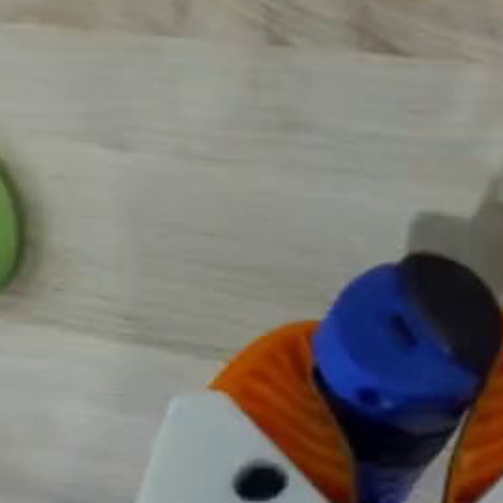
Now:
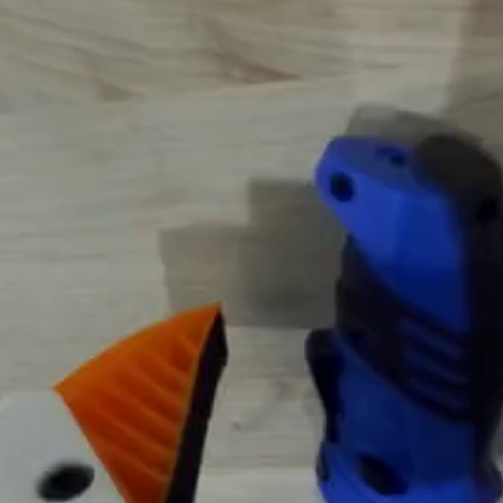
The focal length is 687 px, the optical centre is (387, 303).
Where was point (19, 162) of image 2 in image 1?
[194, 77]
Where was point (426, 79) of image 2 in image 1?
[500, 75]
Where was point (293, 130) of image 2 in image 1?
[397, 93]
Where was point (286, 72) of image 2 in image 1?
[404, 50]
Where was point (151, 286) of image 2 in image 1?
[256, 194]
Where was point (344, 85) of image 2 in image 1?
[442, 68]
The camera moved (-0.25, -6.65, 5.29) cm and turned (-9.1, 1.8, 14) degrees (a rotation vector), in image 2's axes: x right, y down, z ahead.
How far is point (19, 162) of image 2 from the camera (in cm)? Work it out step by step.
In image 1: (194, 77)
Lens distortion: small
With the camera's turn undone = (194, 77) rotated by (9.1, -1.8, -14) degrees = (91, 8)
Parallax in y = 8 - 162 = -154 px
Pixels from centre = 8 - 303 = -295 px
Depth = (focal length * move down - pixels from centre * move ahead) / parallax = (687 * (-6.65) - (-295) * 5.29) / (-154) = (-4568.55 - (-1560.55)) / (-154) = -3008 / (-154) = 19.5 cm
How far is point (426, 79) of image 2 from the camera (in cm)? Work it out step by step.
In image 1: (500, 75)
Lens distortion: small
With the camera's turn undone = (500, 75) rotated by (9.1, -1.8, -14) degrees = (409, -72)
Parallax in y = -72 - 79 = -151 px
Pixels from centre = -72 - 303 = -375 px
Depth = (focal length * move down - pixels from centre * move ahead) / parallax = (687 * (-6.65) - (-375) * 5.29) / (-151) = (-4568.55 - (-1983.75)) / (-151) = -2584.8 / (-151) = 17.1 cm
